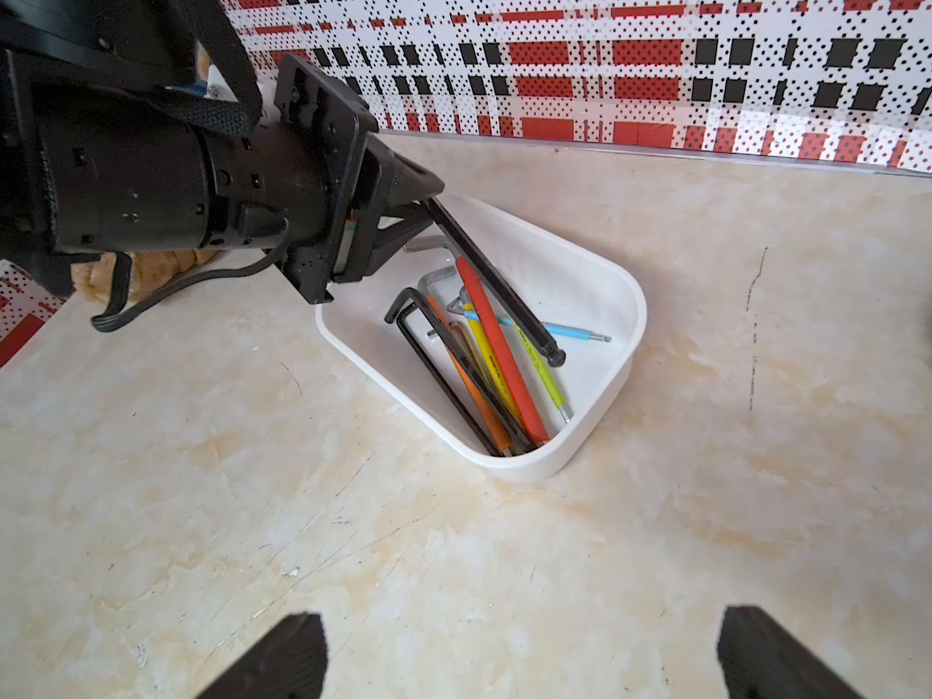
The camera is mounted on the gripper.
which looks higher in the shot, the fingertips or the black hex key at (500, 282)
the black hex key at (500, 282)

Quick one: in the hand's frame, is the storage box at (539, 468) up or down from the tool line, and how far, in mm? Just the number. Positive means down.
+95

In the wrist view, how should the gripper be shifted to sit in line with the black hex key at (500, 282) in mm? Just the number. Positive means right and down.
(-11, -8)

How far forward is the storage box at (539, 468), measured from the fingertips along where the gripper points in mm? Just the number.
191

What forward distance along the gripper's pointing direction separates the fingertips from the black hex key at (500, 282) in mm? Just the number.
247

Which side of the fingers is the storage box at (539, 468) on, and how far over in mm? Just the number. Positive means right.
+15

